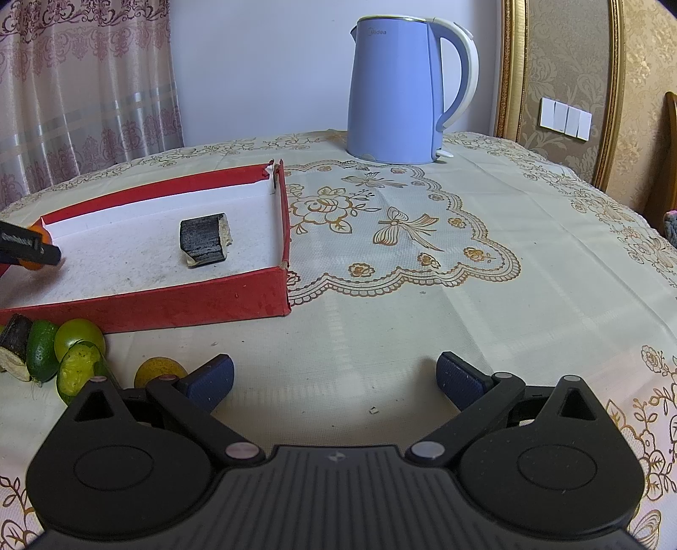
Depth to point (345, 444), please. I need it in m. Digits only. 0.123
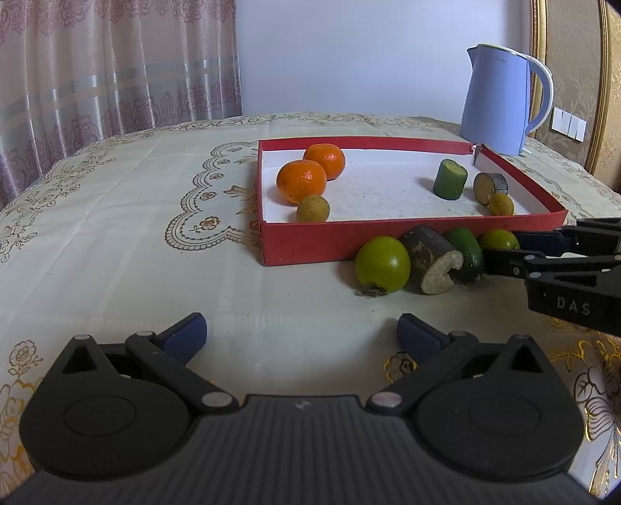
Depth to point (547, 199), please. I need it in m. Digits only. 0.241
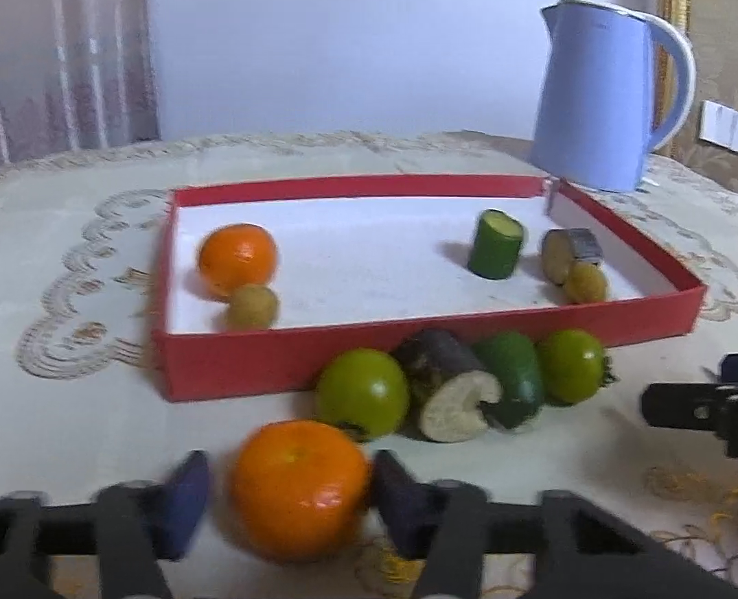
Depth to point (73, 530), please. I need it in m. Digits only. 0.076
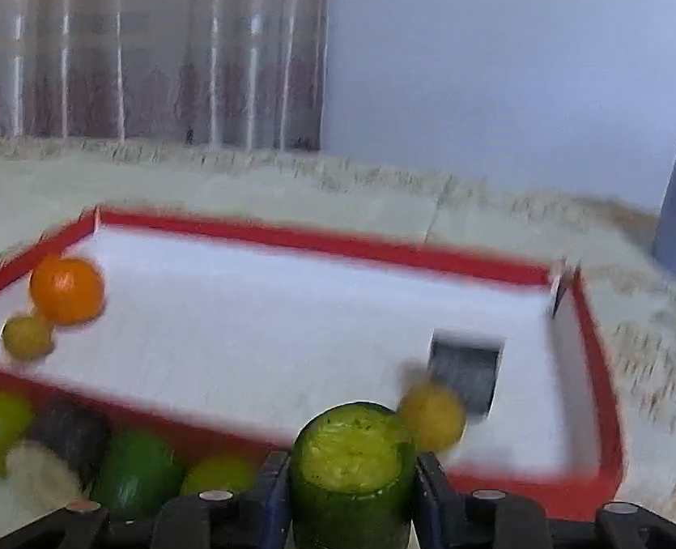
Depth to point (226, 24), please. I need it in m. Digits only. 1.212
